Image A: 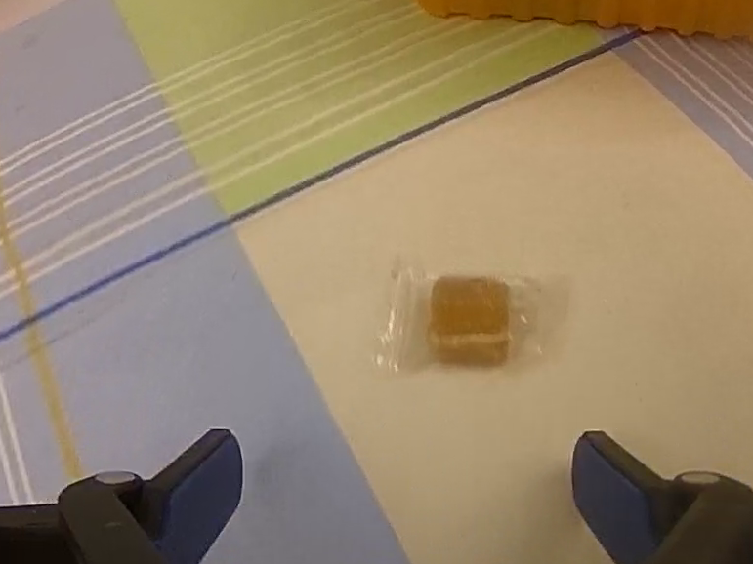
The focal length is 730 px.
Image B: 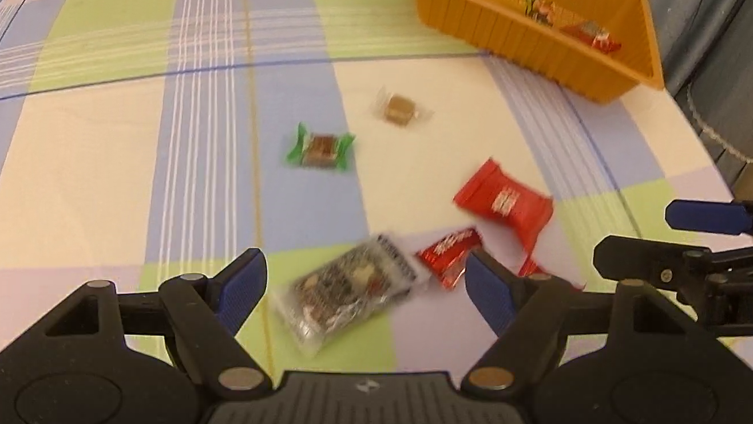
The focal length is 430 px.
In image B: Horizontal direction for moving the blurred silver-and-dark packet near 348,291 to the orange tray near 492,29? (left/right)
Right
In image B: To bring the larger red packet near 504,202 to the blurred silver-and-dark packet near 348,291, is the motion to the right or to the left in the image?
Left
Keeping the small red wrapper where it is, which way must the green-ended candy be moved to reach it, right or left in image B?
Right
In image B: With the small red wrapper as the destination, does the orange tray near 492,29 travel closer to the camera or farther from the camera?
Closer
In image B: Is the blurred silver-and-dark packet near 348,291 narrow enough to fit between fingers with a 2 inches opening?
Yes
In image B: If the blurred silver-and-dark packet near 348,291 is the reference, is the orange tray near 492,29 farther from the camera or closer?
Farther
